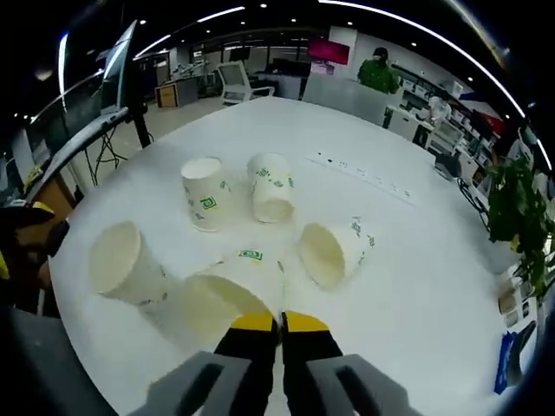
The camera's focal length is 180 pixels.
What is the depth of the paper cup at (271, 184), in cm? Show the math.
Real size ≈ 9.9 cm
Opposite edges: (266, 153), (277, 221)
Size in the image = √((277 - 266)² + (221 - 153)²) = 69 px
Depth = focal length · real size / size in the image = 180 · 9.9 / 69 = 25.8 cm
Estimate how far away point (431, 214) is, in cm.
30.9
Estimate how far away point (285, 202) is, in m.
0.226
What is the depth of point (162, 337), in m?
0.140
